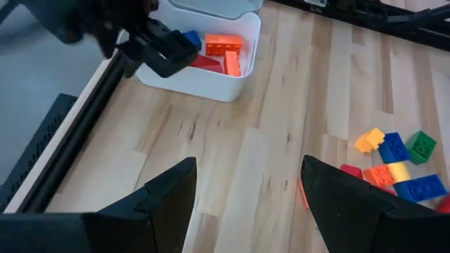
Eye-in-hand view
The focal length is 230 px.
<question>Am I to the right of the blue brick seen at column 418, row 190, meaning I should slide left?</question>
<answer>No</answer>
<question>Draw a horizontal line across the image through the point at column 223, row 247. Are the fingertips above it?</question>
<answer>Yes.</answer>
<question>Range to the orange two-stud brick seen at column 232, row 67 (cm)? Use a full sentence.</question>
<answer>From where the picture was taken, the orange two-stud brick seen at column 232, row 67 is about 37.9 cm away.</answer>
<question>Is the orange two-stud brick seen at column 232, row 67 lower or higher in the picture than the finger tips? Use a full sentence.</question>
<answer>The orange two-stud brick seen at column 232, row 67 is higher in the picture.</answer>
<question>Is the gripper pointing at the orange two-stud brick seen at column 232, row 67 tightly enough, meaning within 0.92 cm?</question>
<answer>No</answer>
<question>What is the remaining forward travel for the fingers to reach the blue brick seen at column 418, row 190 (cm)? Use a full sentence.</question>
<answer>Looking down the gripper's axis, the fingertips are behind the blue brick seen at column 418, row 190 by 19.4 cm.</answer>
